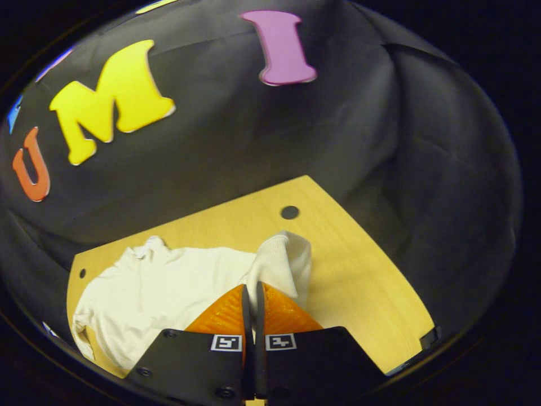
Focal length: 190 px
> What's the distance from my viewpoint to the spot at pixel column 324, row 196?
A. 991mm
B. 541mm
B.
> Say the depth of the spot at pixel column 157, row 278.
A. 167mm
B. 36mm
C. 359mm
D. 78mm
C.
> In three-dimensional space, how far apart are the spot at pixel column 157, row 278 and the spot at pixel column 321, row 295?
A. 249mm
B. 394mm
B.
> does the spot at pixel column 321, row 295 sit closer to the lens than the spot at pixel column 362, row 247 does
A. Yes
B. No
A.
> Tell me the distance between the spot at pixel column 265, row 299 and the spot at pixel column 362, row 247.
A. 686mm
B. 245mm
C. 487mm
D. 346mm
D.
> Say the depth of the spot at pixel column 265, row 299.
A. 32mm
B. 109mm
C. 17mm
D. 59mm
B.
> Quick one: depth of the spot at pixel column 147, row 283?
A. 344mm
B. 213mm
A.
